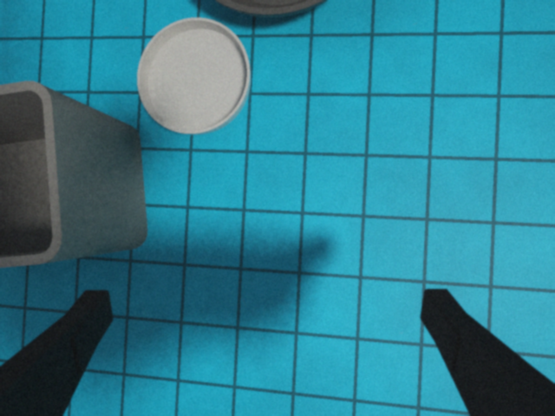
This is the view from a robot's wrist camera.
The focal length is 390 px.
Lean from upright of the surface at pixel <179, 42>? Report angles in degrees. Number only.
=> 90
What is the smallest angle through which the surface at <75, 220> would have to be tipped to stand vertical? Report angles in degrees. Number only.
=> 0
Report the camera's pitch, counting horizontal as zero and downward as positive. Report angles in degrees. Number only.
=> 82
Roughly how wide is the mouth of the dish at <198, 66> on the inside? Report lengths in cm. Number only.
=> 6
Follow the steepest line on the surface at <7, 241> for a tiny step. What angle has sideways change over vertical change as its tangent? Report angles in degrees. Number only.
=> 90
